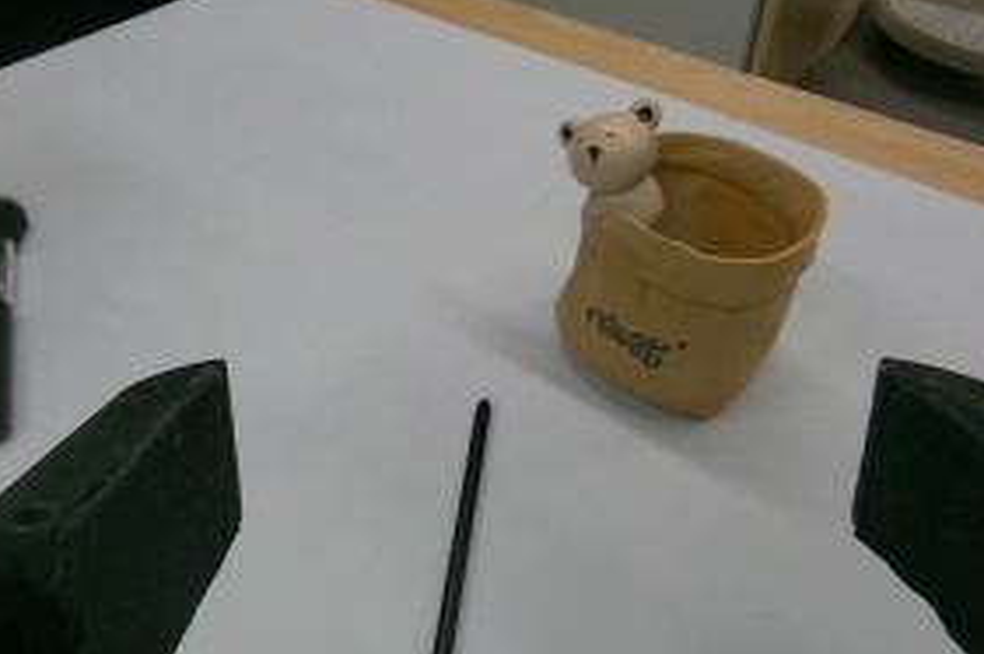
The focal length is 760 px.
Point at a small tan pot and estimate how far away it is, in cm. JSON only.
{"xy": [674, 306], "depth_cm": 24.6}
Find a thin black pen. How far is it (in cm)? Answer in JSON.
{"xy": [446, 634], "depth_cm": 22.5}
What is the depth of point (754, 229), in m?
0.28
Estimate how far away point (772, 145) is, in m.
0.41
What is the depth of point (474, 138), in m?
0.42
